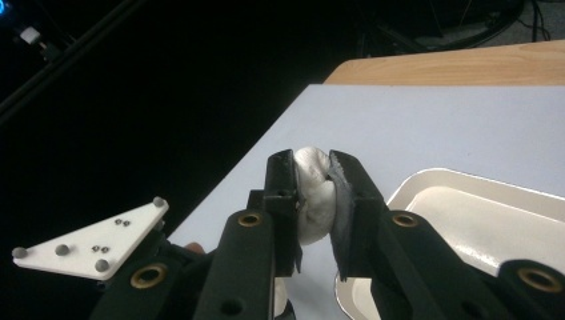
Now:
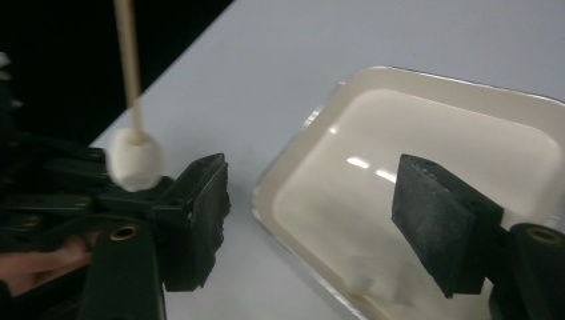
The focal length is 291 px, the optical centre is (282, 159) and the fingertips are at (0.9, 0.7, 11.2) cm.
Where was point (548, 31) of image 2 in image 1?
out of view
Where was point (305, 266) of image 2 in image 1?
out of view
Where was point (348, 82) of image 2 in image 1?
[409, 180]
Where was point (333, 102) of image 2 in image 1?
[398, 197]
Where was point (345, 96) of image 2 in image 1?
[408, 191]
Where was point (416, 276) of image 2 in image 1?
out of view
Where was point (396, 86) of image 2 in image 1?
[452, 184]
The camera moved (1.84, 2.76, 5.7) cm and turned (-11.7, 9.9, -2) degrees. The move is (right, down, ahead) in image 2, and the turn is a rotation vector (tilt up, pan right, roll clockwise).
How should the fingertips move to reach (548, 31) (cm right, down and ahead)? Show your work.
In image 1: out of view, so can't triangulate
Depth ≈ 19.5 cm
Right of the camera ≈ 18.0 cm
Down from the camera ≈ -8.7 cm
From the fingertips = (right, down, depth) − fingertips = (18.0, -8.7, 19.5) − (0.9, 0.7, 11.2) = (17.1, -9.4, 8.3) cm
If I closed now, would that point be between the fingertips? no
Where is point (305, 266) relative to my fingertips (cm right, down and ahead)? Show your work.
In image 1: out of view, so can't triangulate
Depth ≈ 16.6 cm
Right of the camera = (x − centre x) × depth / focal length = (305 − 282) × 16.6 / 291 = 1.3 cm
Down from the camera = (y − centre y) × depth / focal length = (266 − 159) × 16.6 / 291 = 6.1 cm
From the fingertips = (right, down, depth) − fingertips = (1.3, 6.1, 16.6) − (0.9, 0.7, 11.2) = (0.4, 5.4, 5.4) cm
If I closed now, would that point be between the fingertips? no
